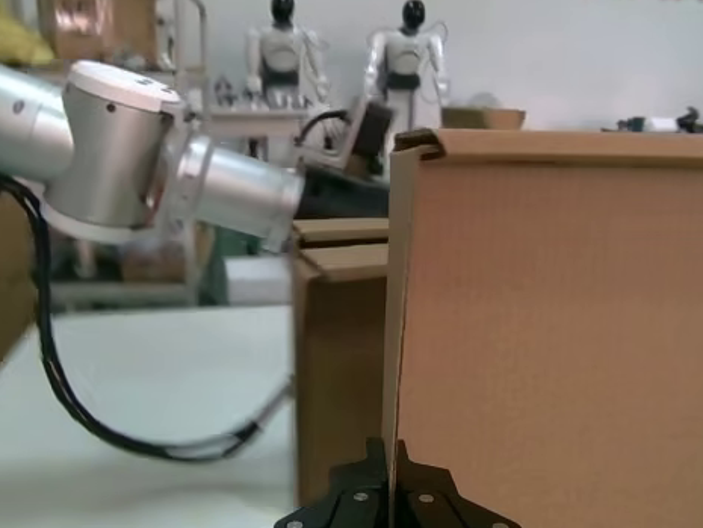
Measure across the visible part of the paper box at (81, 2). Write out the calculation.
Actual span ≈ 33.0 cm
Edge pixels: (37, 0), (155, 7)
Span in the image = √((155 − 37)² + (7 − 0)²) = 118 px
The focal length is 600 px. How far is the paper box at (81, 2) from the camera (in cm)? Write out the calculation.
Depth = focal length × actual span / span in the image = 600 × 33.0 / 118 = 167.8 cm
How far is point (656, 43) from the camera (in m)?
4.43
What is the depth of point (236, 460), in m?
0.54
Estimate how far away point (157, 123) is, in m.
0.42
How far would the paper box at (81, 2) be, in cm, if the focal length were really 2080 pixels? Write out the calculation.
Depth = focal length × actual span / span in the image = 2080 × 33.0 / 118 = 581.7 cm
